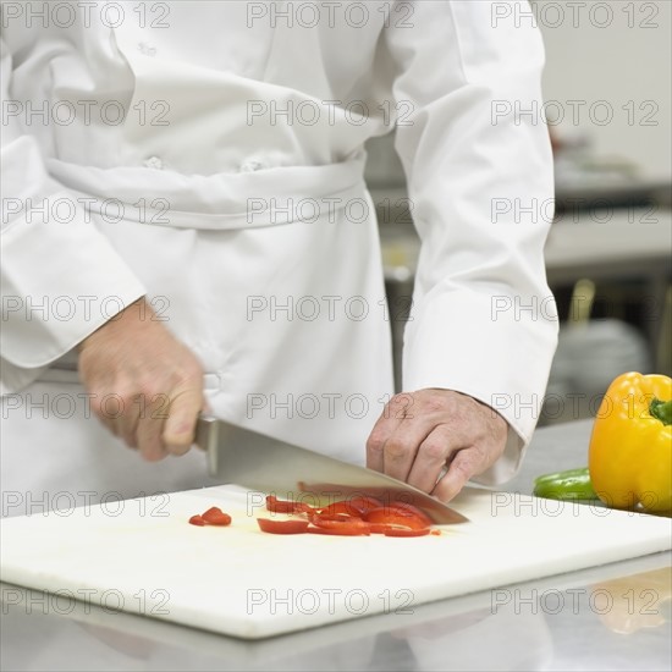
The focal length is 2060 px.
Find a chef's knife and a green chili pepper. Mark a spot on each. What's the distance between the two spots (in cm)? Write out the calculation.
Chef's knife: pixel (301, 469), depth ~ 168.1 cm
Green chili pepper: pixel (566, 485), depth ~ 180.3 cm
Offset in the image plane ~ 23.1 cm
Depth offset = 180.3 - 168.1 = 12.2 cm
Total distance = sqrt(offset in the image plane**2 + depth offset**2) = sqrt(23.1**2 + 12.2**2) = 26.1 cm
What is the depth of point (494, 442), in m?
1.750
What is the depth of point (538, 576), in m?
1.504
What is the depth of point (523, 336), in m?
1.828
